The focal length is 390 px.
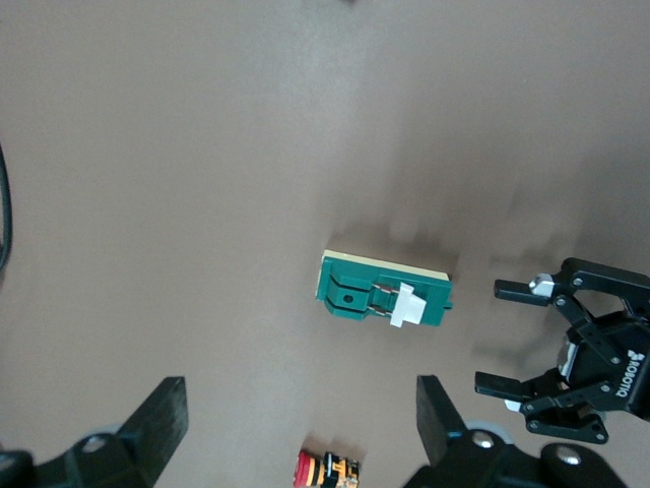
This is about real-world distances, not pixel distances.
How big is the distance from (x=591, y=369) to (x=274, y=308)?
27.3 cm

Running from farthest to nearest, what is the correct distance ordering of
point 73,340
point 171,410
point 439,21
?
point 73,340, point 439,21, point 171,410

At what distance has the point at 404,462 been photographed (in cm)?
46.1

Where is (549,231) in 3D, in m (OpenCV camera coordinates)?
(0.197, -0.013, 0.345)

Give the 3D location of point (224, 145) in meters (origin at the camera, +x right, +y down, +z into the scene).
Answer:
(-0.091, -0.089, 0.350)

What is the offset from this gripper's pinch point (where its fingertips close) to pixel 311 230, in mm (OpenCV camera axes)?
(-4, -74, 205)

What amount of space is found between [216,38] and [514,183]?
0.276 meters

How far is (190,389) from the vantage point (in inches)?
17.90

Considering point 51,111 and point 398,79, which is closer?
point 398,79

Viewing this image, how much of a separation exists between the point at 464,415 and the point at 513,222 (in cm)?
22.1

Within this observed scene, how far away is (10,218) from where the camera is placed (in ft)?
1.307

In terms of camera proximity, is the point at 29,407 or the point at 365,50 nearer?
the point at 365,50

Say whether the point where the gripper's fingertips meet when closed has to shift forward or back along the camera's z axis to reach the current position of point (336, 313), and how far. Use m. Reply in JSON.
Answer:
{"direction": "forward", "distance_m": 0.181}

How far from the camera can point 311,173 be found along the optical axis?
34.9cm

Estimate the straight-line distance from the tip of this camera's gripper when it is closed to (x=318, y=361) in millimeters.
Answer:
265

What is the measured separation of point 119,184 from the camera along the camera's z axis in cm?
37.4

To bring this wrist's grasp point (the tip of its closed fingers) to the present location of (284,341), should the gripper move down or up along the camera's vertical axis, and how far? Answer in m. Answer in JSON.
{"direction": "down", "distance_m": 0.041}

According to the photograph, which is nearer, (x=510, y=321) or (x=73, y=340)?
(x=510, y=321)

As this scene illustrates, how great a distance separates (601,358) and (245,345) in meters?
0.319

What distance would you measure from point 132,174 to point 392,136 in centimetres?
24.3

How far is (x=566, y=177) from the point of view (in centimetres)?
32.8

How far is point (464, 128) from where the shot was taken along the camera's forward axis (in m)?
0.323

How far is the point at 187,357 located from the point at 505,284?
0.338m

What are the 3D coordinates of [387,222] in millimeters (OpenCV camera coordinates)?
(54, -21, 358)

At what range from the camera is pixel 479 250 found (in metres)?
0.358

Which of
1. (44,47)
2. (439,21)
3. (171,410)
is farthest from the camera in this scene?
(44,47)

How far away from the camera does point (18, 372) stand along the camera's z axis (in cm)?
47.6
